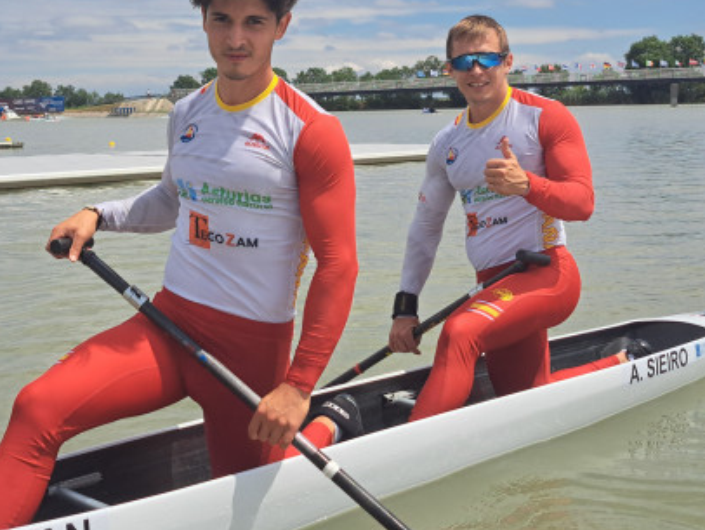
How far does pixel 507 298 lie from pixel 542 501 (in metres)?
1.15

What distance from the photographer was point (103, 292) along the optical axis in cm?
1110

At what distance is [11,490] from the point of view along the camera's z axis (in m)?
3.51

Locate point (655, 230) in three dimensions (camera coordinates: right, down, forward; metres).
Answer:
(5.01, -0.59, 16.41)

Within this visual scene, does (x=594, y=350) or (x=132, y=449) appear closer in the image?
(x=132, y=449)

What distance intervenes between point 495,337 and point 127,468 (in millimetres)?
2181

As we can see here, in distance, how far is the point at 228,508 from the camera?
4239mm

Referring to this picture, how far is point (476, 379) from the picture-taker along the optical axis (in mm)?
6839

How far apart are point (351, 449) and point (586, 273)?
8.37 m

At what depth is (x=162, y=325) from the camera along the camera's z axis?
376 cm

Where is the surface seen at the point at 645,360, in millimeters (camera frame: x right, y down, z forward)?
(2083, 680, 7106)

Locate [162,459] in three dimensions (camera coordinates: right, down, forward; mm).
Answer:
(-975, 991, 4820)

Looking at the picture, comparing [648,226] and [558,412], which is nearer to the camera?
[558,412]

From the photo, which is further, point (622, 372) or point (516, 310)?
point (622, 372)

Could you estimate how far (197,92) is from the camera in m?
3.99

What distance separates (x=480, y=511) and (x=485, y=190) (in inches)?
72.4

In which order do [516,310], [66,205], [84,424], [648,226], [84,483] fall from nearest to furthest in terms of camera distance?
[84,424] → [84,483] → [516,310] → [648,226] → [66,205]

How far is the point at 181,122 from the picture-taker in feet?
12.9

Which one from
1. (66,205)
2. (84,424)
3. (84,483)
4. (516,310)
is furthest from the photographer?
(66,205)

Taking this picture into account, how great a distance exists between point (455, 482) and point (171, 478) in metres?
1.70

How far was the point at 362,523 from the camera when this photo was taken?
496cm

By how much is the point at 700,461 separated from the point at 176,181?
3919mm

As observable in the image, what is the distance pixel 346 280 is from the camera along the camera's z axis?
3.64m
